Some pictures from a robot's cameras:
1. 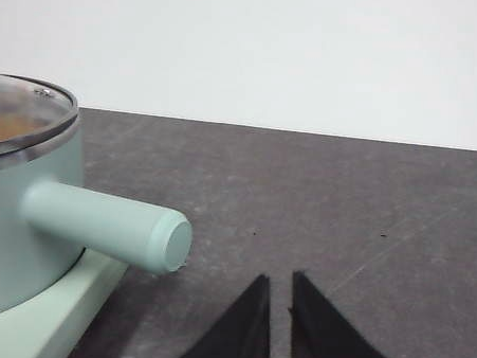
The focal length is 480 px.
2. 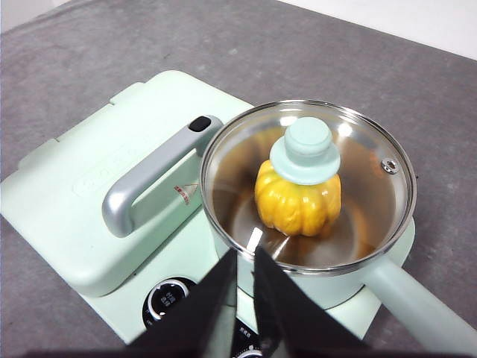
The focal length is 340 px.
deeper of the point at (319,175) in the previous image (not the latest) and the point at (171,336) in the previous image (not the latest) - The point at (319,175) in the previous image (not the latest)
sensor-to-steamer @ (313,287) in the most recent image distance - 23.1 cm
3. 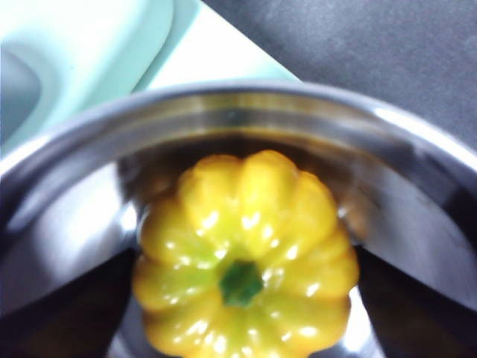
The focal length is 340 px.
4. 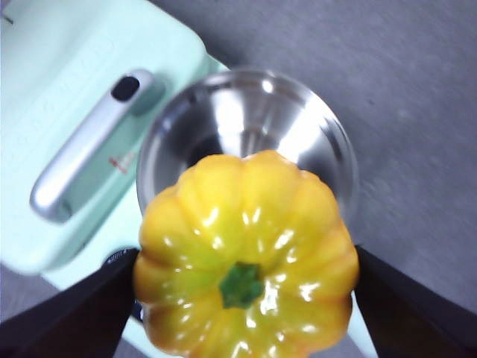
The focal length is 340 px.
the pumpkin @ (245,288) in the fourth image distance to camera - 8.9 cm
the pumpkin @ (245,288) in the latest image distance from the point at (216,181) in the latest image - 3.1 cm
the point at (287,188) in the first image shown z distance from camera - 55.3 cm
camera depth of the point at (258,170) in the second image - 32.7 cm
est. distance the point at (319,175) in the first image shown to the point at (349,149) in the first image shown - 12.1 cm
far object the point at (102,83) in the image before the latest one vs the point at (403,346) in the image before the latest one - The point at (102,83) in the image before the latest one
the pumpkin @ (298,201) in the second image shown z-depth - 28.8 cm
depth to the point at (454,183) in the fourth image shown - 39.2 cm
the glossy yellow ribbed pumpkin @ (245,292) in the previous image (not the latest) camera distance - 8.9 cm
